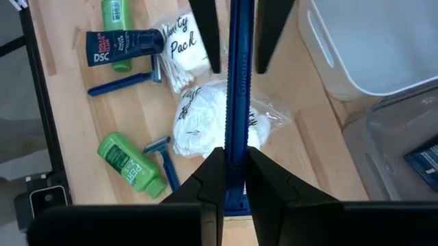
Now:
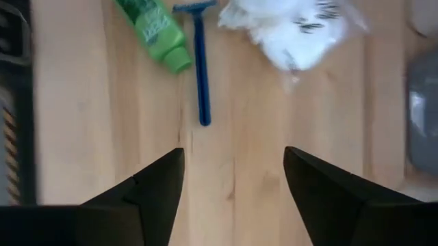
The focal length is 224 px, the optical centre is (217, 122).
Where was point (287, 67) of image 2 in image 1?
hidden
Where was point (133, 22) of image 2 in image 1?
[120, 173]
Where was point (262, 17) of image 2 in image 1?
[193, 152]
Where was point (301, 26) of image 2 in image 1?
hidden
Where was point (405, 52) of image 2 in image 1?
[337, 120]
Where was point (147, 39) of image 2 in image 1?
[130, 182]
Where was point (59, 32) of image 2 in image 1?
[83, 185]
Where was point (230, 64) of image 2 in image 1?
hidden
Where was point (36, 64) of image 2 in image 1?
hidden
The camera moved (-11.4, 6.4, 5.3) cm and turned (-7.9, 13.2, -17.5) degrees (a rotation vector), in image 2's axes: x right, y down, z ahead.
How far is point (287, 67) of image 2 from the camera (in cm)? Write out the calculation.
Same point in image 1: hidden, so can't triangulate
Estimated depth ~ 19.7 cm
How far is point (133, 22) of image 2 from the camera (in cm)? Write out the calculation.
Same point in image 1: (120, 173)
Lens distortion: small
Without the rotation = (120, 173) rotated by (7.9, -13.2, 17.5) degrees = (45, 103)
Shift in x = 45 - 133 = -88 px
Pixels from centre = 45 - 217 = -172 px
Depth = (focal length * move right - pixels from centre * move ahead) / shift = (224 * (-11.4) - (-172) * 5.3) / (-88) = (-2553.6 - (-911.6)) / (-88) = -1642 / (-88) = 18.7 cm
